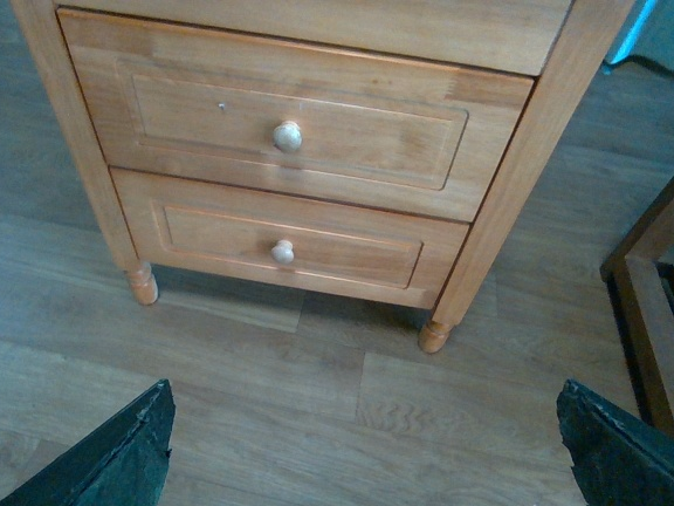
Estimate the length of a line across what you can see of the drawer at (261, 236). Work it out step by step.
Physical size ≈ 36.1 cm
Opposite edges: (125, 214), (450, 267)
Size in pixels = √((450 - 125)² + (267 - 214)²) = 329 px
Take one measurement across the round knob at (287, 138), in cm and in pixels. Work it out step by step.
Physical size ≈ 2.6 cm
Opposite edges: (287, 121), (287, 152)
Size in pixels = 152 - 121 = 31 px
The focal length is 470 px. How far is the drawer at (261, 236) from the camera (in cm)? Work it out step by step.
Depth = focal length · physical size / size in pixels = 470 · 36.1 / 329 = 51.6 cm
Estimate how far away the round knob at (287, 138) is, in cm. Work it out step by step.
Depth = focal length · physical size / size in pixels = 470 · 2.6 / 31 = 39.4 cm
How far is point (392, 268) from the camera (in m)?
0.53
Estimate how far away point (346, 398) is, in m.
0.61
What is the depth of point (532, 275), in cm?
77.6
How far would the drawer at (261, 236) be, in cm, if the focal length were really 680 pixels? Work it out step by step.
Depth = focal length · physical size / size in pixels = 680 · 36.1 / 329 = 74.6 cm
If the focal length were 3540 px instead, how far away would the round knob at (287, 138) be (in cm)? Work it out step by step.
Depth = focal length · physical size / size in pixels = 3540 · 2.6 / 31 = 296.9 cm
